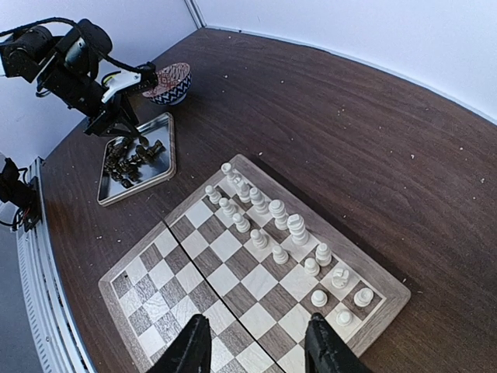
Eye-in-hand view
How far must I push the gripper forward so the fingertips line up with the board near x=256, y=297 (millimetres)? 128
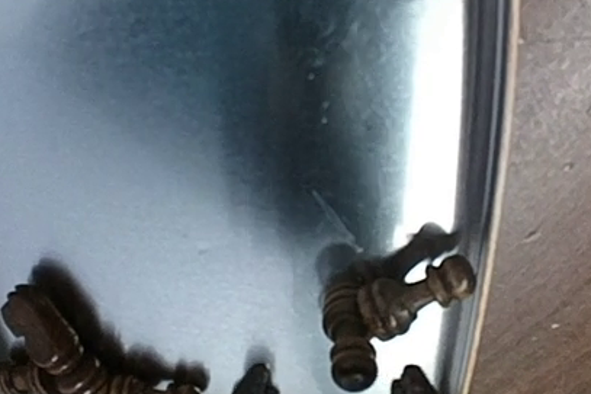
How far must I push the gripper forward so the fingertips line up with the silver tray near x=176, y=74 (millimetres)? 41
